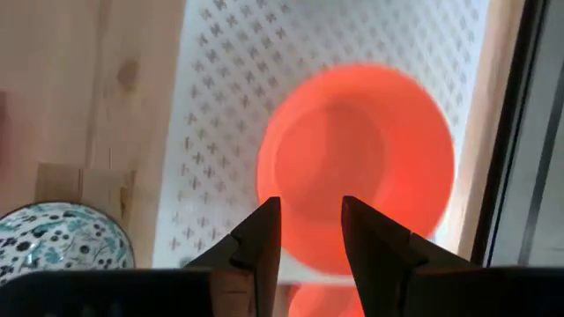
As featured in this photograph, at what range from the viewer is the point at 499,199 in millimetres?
397

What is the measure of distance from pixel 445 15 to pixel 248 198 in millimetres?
199

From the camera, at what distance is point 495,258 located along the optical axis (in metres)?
0.406

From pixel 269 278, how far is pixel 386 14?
200 mm

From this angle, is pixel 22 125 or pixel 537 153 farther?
pixel 537 153

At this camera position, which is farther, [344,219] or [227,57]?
[227,57]

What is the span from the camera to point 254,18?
0.182 meters

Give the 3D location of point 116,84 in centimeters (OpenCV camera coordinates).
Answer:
(-17.2, -7.6, 28.5)

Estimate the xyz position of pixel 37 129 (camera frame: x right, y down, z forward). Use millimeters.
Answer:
(-240, -29, 271)

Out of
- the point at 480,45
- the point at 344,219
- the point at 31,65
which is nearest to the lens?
the point at 344,219

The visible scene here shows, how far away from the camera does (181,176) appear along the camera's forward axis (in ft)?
0.593

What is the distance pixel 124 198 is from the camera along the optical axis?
295mm

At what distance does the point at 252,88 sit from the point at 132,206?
0.663 feet

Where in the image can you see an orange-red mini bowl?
(352, 158)

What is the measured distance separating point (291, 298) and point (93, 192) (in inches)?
9.78

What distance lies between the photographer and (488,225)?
0.399 m

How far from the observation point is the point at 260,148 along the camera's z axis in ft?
0.619

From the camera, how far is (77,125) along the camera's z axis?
0.279 meters
